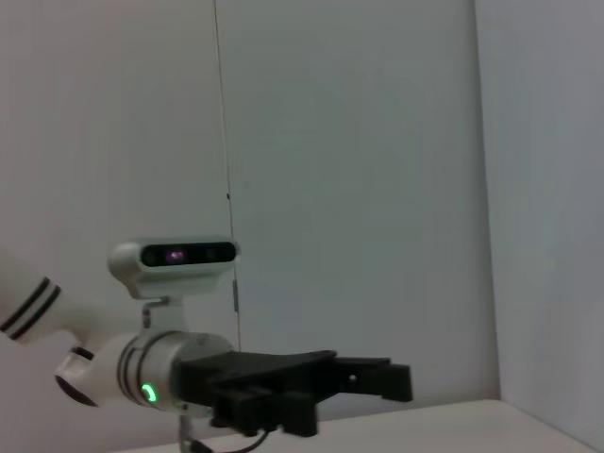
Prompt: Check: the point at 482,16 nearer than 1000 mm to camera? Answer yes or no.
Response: yes

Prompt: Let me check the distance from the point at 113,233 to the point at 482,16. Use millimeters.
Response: 586 mm

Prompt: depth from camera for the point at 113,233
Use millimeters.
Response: 730 mm

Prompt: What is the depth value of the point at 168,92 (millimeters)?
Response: 733 mm

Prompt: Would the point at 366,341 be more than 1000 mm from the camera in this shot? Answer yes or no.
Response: no

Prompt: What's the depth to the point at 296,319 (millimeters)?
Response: 784 mm

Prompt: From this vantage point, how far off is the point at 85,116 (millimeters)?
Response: 715 mm

